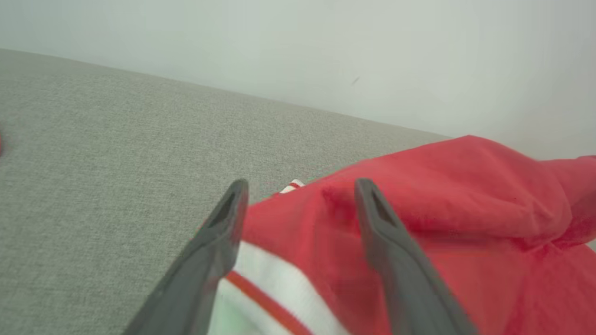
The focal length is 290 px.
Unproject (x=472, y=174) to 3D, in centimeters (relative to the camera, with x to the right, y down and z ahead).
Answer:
(10.8, 0.5, 17.3)

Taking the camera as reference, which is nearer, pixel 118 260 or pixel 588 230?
pixel 118 260

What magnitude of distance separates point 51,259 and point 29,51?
18.30 inches

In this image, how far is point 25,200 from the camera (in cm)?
15.8

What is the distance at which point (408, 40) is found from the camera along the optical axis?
0.494 meters

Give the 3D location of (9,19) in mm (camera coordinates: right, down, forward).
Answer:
(-419, -216, 398)

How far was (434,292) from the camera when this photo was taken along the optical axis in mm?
62

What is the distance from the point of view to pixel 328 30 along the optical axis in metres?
0.469

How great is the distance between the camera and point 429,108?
57.8cm

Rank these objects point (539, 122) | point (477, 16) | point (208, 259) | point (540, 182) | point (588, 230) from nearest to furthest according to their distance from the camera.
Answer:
point (208, 259)
point (540, 182)
point (588, 230)
point (477, 16)
point (539, 122)

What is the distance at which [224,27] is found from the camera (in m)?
0.447

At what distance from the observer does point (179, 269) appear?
69 millimetres

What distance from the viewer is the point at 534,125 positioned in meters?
0.639

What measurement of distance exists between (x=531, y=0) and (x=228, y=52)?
525 millimetres

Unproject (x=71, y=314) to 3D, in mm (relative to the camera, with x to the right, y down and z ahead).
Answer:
(-104, 67, 123)

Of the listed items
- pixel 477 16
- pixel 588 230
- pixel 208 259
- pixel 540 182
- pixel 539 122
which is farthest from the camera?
pixel 539 122

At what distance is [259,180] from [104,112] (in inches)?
5.75

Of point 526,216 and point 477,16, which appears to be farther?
point 477,16

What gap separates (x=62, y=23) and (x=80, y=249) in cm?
43.6

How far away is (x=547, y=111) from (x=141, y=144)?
795mm

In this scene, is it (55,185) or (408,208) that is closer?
(408,208)

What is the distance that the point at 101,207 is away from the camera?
167 mm

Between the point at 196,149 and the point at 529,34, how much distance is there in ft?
2.046
